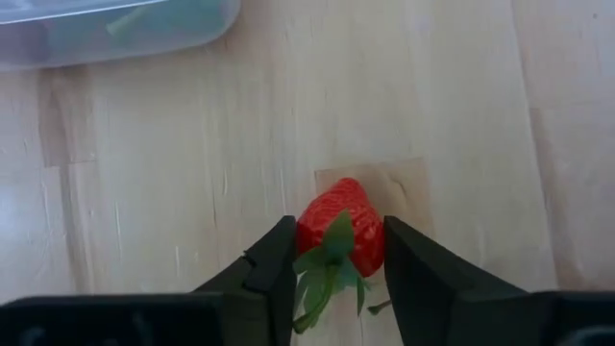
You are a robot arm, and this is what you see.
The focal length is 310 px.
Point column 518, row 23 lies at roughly thirteen centimetres from the camera.
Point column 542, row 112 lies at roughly twelve centimetres from the camera.
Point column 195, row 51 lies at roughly thirteen centimetres from the camera.
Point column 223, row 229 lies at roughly thirteen centimetres from the camera.
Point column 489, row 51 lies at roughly thirteen centimetres from the camera.
